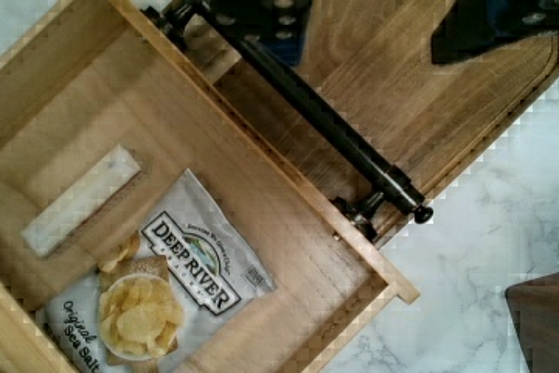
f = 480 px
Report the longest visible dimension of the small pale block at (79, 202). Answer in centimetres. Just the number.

11.7

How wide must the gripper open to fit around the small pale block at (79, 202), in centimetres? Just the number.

3.1

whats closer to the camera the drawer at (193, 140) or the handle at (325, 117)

handle

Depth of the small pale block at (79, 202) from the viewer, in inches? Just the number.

16.4

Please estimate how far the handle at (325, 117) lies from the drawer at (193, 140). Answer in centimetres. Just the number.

13.4

